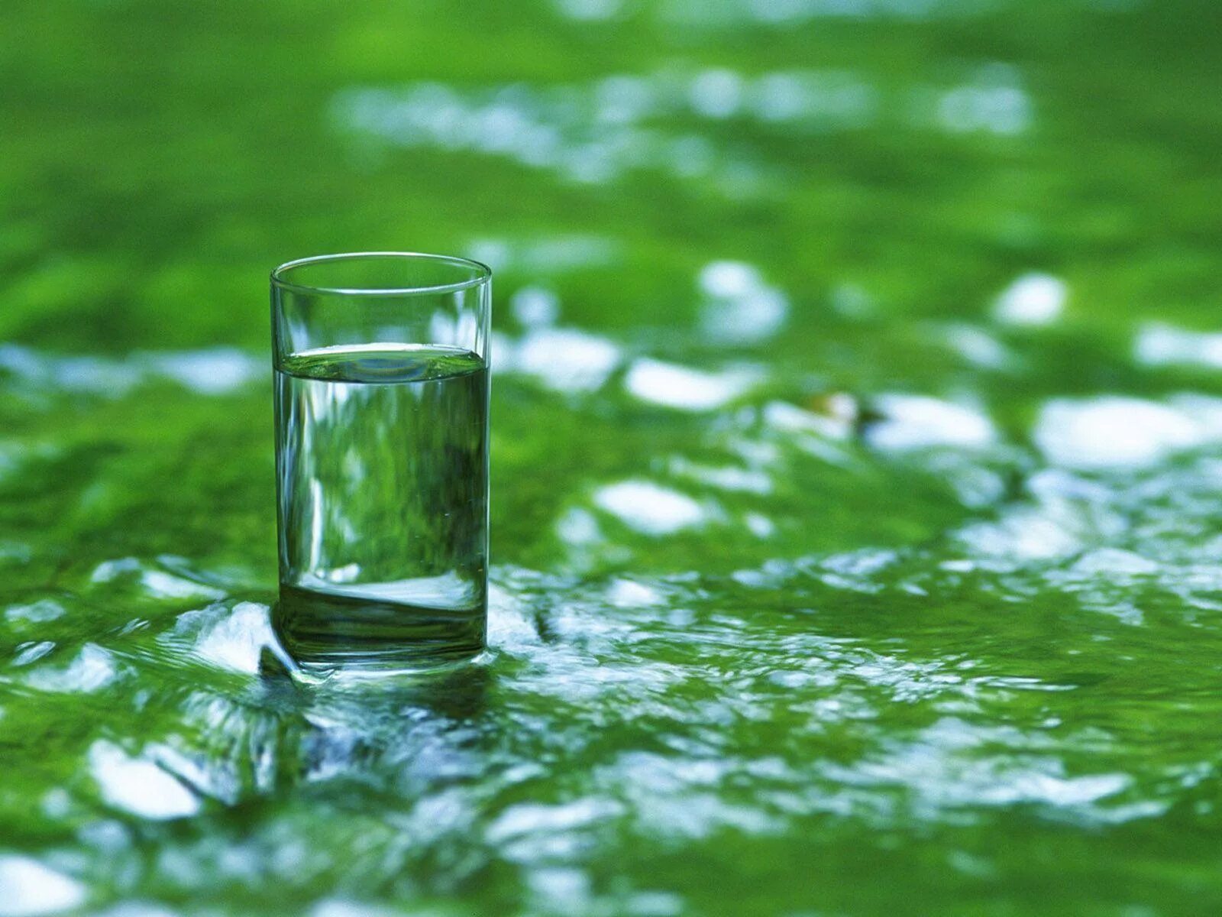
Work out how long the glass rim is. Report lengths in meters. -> 0.064 m.
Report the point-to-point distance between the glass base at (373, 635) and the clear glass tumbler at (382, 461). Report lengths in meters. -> 0.050 m.
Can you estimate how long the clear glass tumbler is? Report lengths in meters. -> 0.121 m.
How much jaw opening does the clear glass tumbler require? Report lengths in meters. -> 0.059 m.
